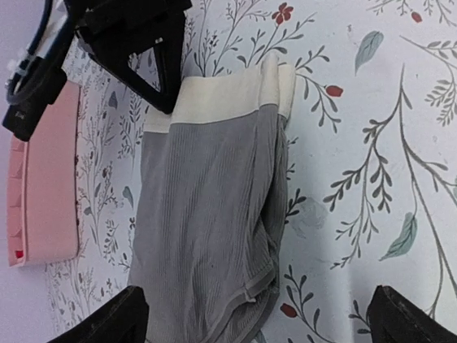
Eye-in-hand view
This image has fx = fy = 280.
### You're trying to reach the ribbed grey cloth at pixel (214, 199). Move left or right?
left

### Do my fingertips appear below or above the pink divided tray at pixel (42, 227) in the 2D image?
below

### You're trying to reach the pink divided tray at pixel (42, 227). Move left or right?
left

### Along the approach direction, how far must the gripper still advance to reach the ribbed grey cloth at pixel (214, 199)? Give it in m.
0.090 m

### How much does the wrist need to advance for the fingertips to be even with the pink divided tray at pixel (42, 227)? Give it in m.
0.149 m

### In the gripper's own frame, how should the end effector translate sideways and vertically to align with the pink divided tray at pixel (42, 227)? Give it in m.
left 0.274 m, down 0.103 m

